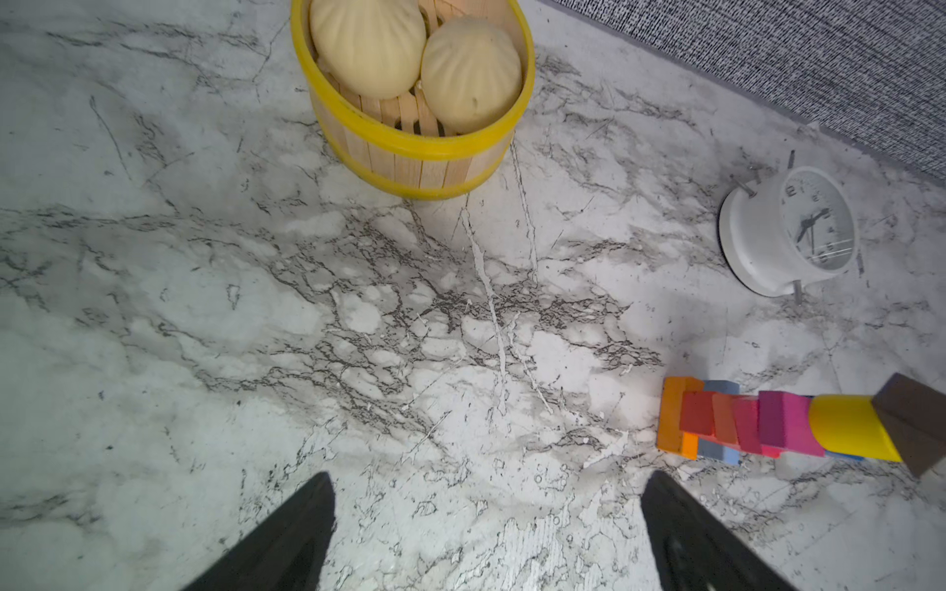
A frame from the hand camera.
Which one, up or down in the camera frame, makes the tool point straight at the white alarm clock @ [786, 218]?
In the gripper's camera frame, the direction toward the white alarm clock @ [786, 218] is up.
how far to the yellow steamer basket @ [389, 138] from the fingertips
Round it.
Distance from the claw tips to the yellow steamer basket @ [389, 138] is estimated at 19 centimetres.
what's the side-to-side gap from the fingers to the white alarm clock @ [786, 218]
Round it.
The horizontal offset in the image from the tool tip to the white alarm clock @ [786, 218] is 28 centimetres to the right.
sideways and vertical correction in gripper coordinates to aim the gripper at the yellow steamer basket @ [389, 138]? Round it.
To line the gripper up with the yellow steamer basket @ [389, 138] in its own frame, it should move 6 centimetres to the left and 8 centimetres up.
